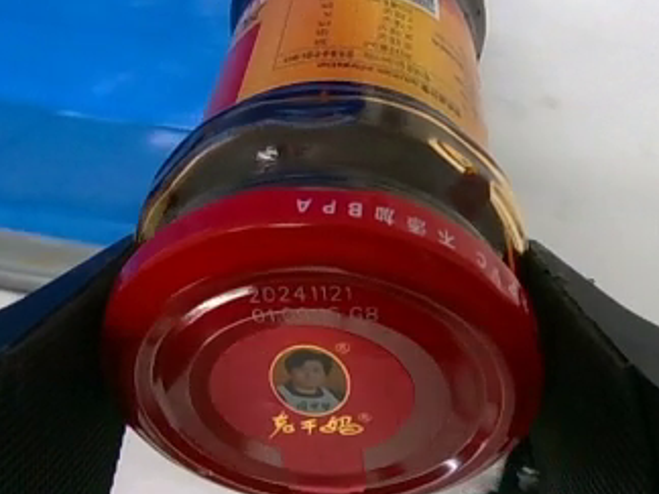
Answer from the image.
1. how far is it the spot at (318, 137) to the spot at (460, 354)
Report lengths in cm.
around 3.7 centimetres
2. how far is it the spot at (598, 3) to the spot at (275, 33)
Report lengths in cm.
around 23.2 centimetres
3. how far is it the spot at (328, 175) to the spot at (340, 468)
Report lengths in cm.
around 4.8 centimetres
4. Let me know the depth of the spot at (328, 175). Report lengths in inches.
around 4.2 inches
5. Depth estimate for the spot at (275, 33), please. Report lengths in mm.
around 151 millimetres
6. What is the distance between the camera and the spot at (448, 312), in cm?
around 10.3 centimetres
